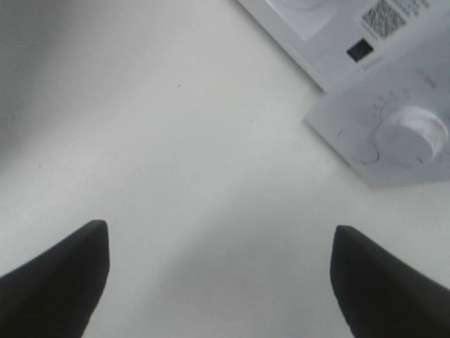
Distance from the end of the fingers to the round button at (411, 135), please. 14.6cm
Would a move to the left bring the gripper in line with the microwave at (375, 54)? no
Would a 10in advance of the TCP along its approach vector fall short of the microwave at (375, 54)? no
